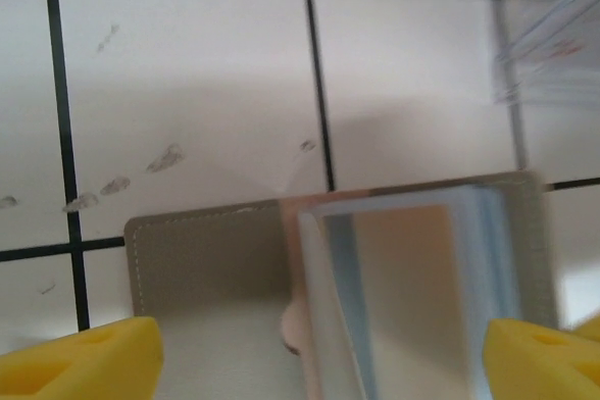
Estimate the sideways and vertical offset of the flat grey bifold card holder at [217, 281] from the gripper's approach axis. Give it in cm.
4.0 cm left / 3.0 cm down
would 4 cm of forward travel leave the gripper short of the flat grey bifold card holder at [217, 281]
Yes
